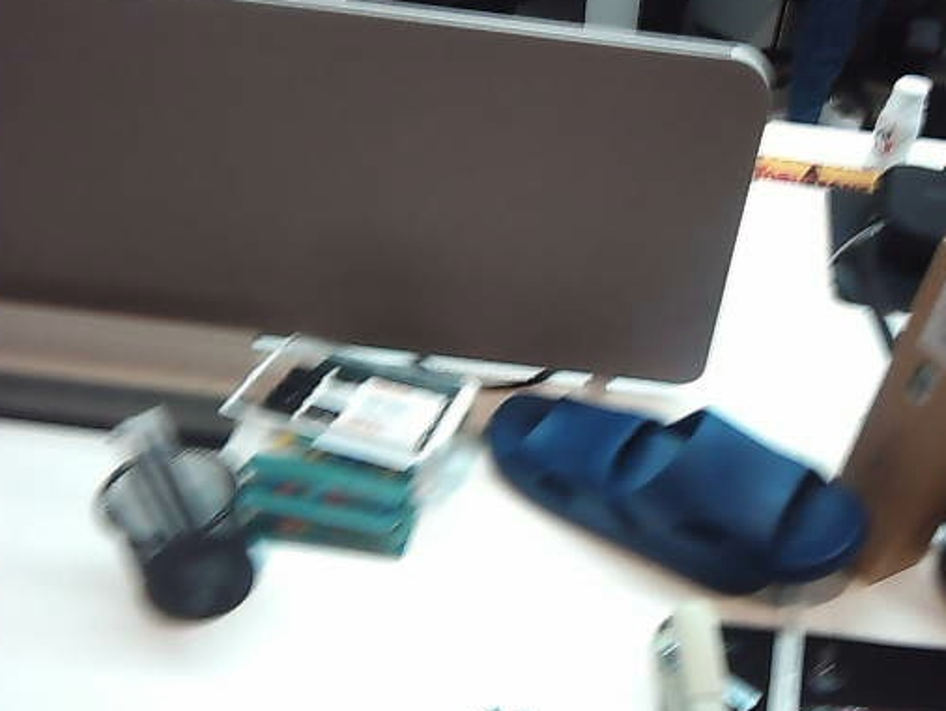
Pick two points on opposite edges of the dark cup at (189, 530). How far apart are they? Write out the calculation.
True span ≈ 7.2 cm
Endpoints: (134, 558), (233, 509)
Span in pixels = sqrt((233 - 134)^2 + (558 - 509)^2) = 110 px
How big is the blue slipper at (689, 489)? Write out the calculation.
True span ≈ 32.3 cm
Endpoints: (506, 401), (845, 564)
Span in pixels = sqrt((845 - 506)^2 + (564 - 401)^2) = 376 px
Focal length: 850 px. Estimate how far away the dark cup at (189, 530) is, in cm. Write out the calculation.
Distance from the camera = focal length * true span / span in pixels = 850 * 7.2 / 110 = 55.6 cm
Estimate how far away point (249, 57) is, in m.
0.629
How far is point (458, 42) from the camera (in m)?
0.609
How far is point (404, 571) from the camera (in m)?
0.664
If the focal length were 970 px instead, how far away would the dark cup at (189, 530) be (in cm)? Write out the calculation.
Distance from the camera = focal length * true span / span in pixels = 970 * 7.2 / 110 = 63.5 cm
